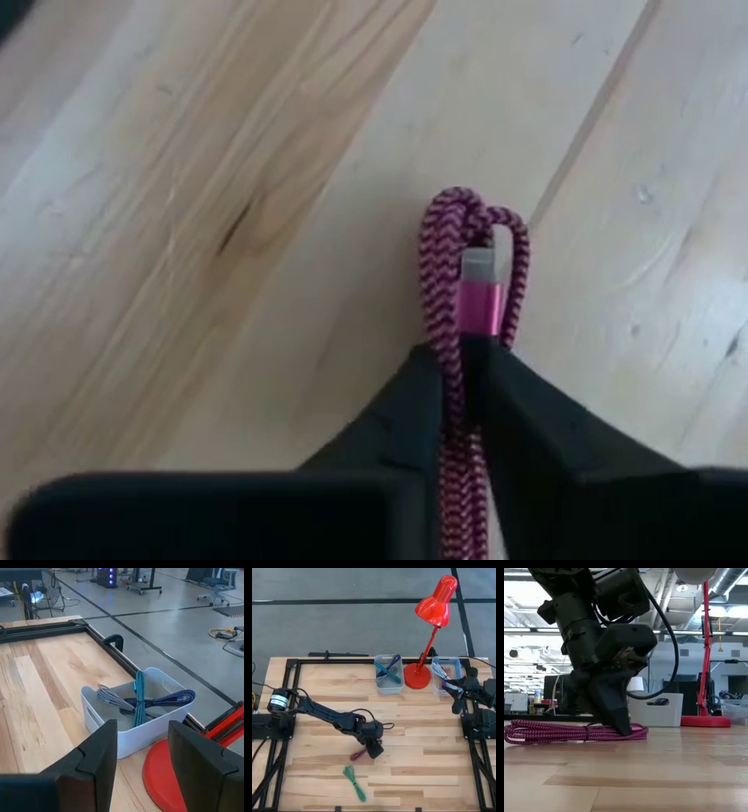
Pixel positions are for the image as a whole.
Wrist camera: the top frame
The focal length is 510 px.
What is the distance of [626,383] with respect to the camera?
0.373ft

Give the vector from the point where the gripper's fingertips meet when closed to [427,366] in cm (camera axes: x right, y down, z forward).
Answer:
(-0.9, -0.4, -1.6)

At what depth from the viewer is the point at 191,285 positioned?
8.7 cm

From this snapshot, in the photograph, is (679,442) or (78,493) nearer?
(78,493)

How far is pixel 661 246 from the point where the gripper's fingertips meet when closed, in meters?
0.06

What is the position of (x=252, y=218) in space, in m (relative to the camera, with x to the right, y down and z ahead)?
(-0.021, -0.010, 0.088)

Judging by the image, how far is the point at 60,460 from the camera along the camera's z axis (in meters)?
0.08

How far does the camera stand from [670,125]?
0.370ft

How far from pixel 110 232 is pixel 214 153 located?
21mm

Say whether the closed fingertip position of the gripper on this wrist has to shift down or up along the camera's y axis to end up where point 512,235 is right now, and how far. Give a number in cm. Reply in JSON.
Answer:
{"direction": "up", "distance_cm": 2.9}

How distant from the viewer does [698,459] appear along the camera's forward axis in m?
0.12

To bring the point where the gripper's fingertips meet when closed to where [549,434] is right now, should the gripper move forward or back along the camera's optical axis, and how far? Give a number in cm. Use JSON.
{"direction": "back", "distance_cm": 4.3}

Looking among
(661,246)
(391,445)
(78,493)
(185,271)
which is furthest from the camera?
(661,246)

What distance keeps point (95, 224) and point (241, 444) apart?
1.72 inches

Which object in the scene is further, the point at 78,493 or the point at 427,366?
the point at 427,366

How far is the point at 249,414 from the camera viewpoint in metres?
0.09

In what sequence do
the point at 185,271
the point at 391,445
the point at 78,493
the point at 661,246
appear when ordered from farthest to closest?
the point at 661,246 → the point at 185,271 → the point at 391,445 → the point at 78,493

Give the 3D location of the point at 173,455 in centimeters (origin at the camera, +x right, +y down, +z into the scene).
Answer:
(-3.4, 3.0, 8.9)

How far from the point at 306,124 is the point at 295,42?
0.044ft

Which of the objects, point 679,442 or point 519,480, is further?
point 679,442

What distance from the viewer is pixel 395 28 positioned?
9.3 centimetres

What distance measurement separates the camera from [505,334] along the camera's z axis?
10.2cm

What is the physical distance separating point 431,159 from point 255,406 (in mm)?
56

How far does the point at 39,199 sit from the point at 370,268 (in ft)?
0.17

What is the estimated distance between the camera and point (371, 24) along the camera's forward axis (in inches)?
3.63

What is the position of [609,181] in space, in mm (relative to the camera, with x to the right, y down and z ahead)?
(53, -22, 109)

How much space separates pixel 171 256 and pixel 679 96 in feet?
0.38
